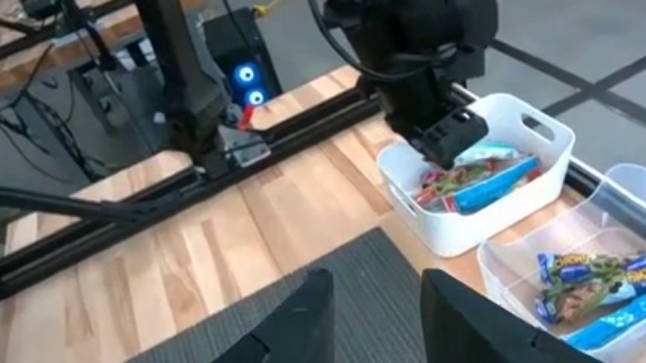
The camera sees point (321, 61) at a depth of 2.845 m.
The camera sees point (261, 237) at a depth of 0.654 m.
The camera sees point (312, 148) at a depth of 0.774 m.
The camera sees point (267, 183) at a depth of 0.738 m.
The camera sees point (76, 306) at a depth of 0.646 m.
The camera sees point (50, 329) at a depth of 0.628 m.
